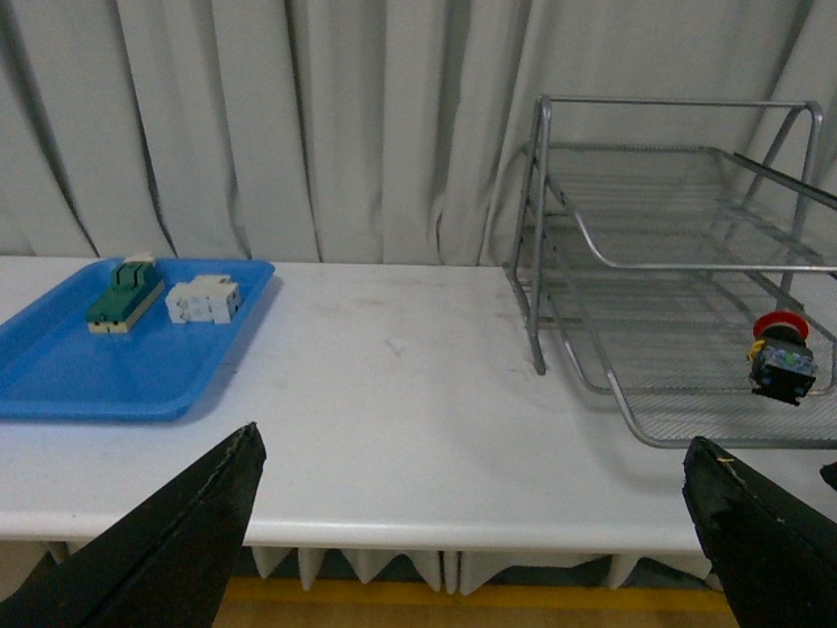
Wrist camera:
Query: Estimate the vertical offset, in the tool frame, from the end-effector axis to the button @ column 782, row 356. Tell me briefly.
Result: It's 5.8 in down.
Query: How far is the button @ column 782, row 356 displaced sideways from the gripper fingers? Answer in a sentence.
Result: Measured left/right from the fingertips, the button @ column 782, row 356 sits 10.4 in right.
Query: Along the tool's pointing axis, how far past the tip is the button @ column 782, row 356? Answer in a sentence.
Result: The axial distance from the jaws to the button @ column 782, row 356 is 9.7 in.
